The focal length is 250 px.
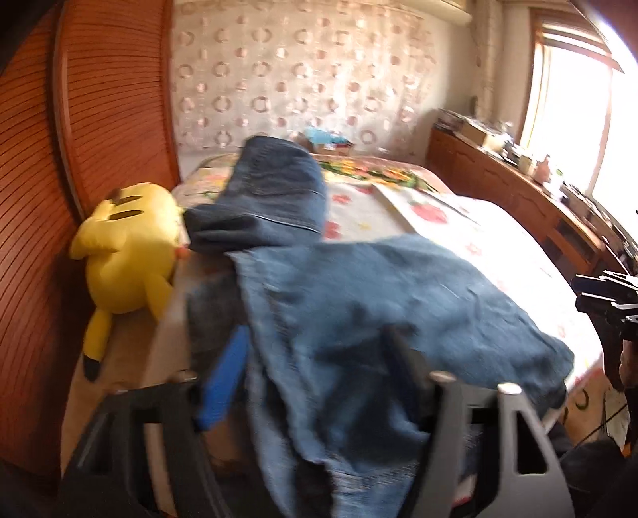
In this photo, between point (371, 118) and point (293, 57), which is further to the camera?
point (371, 118)

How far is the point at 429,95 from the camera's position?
1.607m

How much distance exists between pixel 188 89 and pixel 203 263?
205.9 cm

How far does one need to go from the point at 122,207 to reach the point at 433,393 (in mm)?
666

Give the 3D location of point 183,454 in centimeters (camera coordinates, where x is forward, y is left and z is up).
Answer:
(4.0, 3.1, -4.5)

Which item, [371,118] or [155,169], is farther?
[371,118]

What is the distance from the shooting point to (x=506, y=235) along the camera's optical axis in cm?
38.7

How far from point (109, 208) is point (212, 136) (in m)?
1.700

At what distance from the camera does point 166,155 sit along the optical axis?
93.5 centimetres

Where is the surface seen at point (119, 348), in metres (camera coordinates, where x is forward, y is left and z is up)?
(0.366, 0.391, -0.165)

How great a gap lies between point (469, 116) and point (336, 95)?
1.198m

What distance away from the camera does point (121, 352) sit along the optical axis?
360mm

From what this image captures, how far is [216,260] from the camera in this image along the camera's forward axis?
274 millimetres

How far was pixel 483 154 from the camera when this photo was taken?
1.340 meters

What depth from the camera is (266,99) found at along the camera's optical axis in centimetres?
161.3

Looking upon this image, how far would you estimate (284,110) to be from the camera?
170.4cm

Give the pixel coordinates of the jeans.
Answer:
(359, 295)

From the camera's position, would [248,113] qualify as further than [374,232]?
Yes
